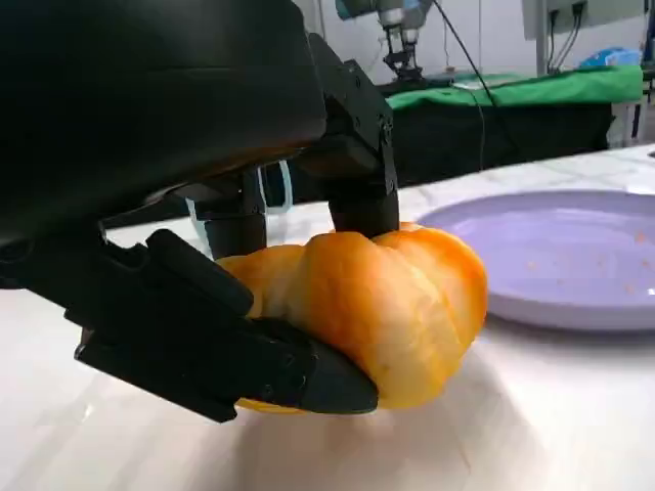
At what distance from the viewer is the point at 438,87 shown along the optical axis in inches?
44.40

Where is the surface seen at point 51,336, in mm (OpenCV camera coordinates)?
(-202, 64, 286)

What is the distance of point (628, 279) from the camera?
237mm

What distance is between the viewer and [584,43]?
61.83 inches

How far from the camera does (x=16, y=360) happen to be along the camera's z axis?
0.259m

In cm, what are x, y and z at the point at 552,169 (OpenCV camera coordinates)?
(29.0, -10.4, 53.0)

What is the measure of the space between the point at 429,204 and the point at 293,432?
0.346 metres

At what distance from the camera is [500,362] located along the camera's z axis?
0.191 m

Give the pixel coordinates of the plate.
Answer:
(573, 257)

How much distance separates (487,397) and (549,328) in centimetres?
6.5

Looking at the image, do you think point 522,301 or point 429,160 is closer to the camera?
point 522,301

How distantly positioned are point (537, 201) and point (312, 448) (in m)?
0.285

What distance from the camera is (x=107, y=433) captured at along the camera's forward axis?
18.4 cm

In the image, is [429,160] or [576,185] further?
[429,160]

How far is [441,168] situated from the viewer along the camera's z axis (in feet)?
2.862

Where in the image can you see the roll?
(389, 297)

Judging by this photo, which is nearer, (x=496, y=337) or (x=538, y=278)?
(x=496, y=337)

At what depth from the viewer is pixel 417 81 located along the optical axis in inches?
48.82

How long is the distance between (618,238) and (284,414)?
260 mm
